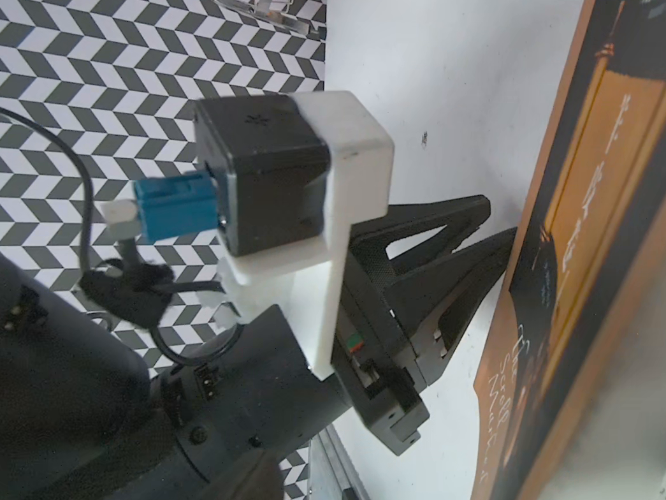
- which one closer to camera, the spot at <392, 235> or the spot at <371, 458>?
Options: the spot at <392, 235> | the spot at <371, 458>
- the spot at <392, 235>
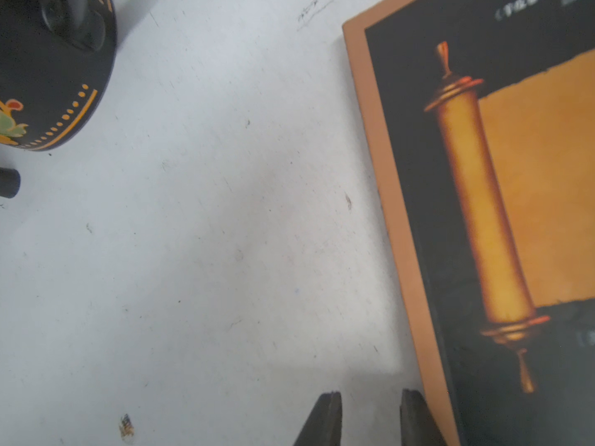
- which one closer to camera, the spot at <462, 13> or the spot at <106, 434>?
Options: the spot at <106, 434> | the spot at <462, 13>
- the spot at <462, 13>
